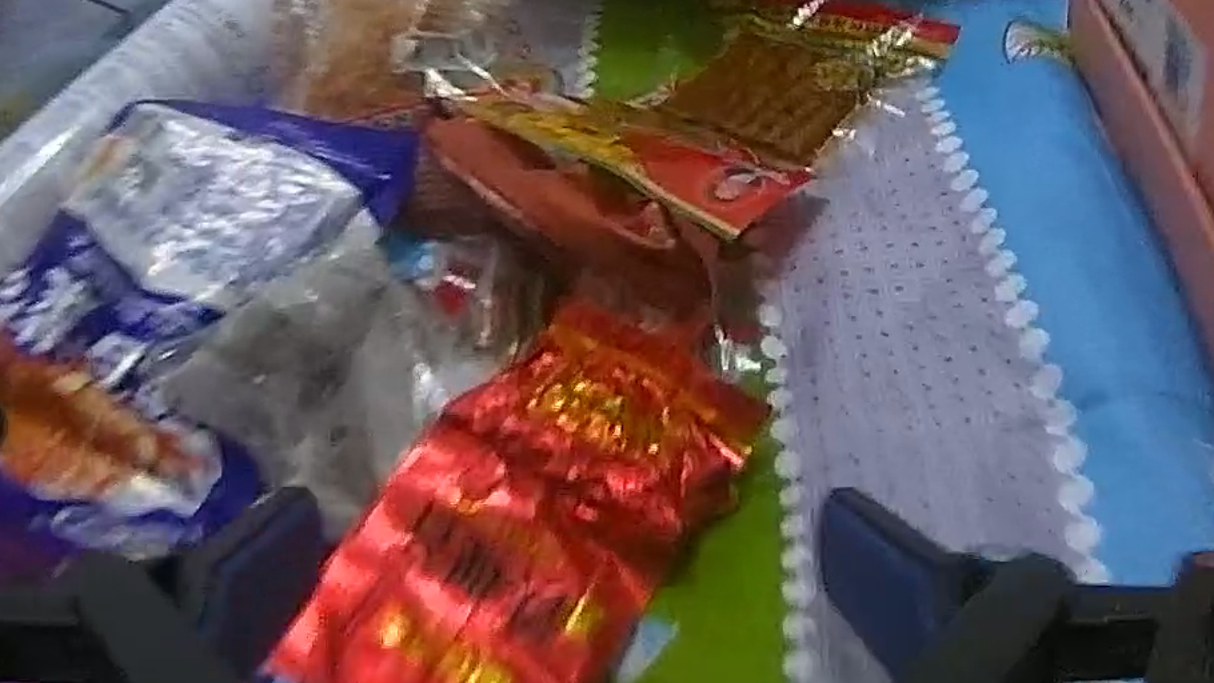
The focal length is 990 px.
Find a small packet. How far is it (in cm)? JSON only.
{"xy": [474, 611], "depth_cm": 17.5}
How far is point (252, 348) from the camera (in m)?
0.24
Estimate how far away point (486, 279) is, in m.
0.27
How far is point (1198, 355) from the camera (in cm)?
18.4
